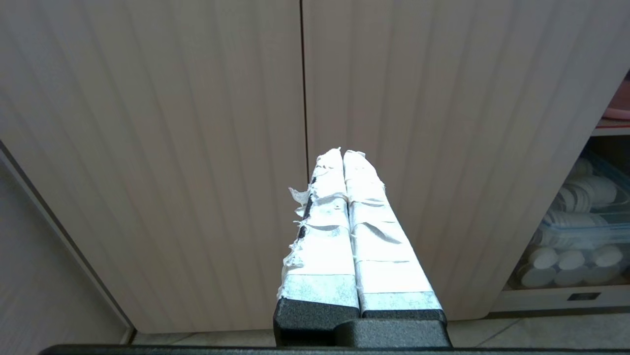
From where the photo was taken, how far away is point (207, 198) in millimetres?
508

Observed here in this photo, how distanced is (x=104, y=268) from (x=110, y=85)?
1.309 ft

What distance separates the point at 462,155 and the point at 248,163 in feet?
1.044

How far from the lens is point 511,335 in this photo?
797mm

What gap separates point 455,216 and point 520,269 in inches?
15.25

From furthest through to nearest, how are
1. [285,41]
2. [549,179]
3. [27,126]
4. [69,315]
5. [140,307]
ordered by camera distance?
[140,307] > [69,315] > [549,179] > [27,126] > [285,41]

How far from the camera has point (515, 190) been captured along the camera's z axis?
52.7cm

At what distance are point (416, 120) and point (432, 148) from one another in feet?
0.190

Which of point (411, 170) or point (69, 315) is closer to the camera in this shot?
point (411, 170)

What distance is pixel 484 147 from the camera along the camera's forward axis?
472 mm

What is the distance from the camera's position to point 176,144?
444mm

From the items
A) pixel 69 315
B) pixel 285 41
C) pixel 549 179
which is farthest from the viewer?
pixel 69 315

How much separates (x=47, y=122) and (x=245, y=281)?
0.419 meters

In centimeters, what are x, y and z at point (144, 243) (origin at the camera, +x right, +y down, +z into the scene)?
(-30.5, 11.0, 57.1)

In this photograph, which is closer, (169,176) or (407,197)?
(169,176)

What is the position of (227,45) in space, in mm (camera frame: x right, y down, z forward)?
(-101, -156, 367)

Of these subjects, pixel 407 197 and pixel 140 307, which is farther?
pixel 140 307

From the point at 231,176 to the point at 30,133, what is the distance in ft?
0.892

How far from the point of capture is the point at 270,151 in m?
0.458

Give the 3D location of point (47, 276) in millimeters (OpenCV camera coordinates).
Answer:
(-486, 171, 578)

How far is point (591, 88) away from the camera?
0.420 metres

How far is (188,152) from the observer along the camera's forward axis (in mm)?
454

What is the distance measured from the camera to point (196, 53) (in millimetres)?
371
